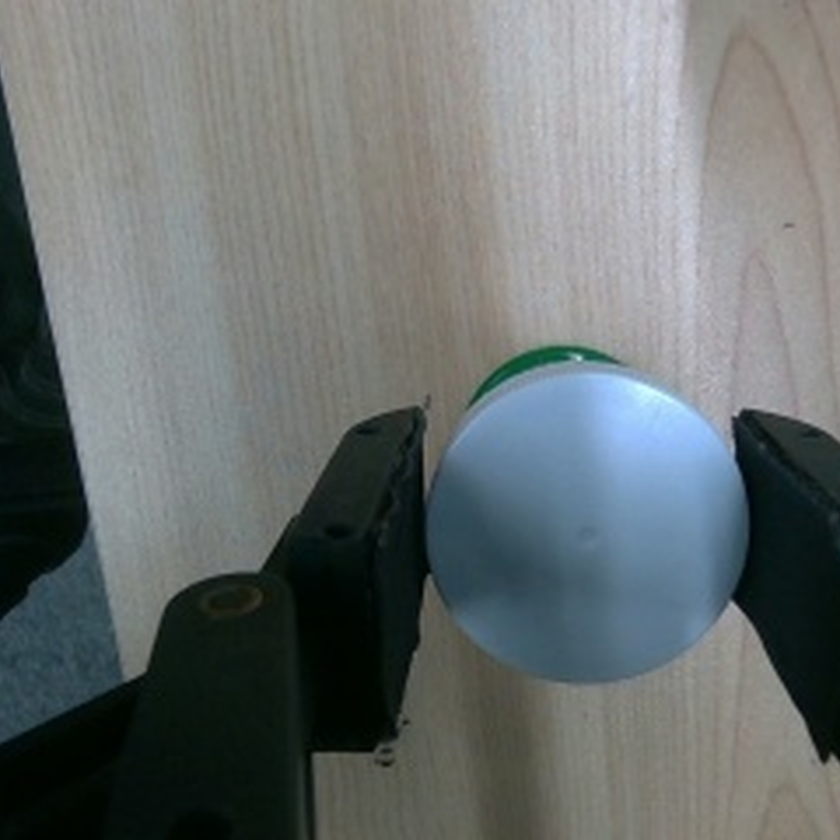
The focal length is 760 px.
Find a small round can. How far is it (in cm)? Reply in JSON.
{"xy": [586, 540], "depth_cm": 8.6}
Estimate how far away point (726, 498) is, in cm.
8.7
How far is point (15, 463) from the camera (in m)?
0.307
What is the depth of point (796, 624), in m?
0.080
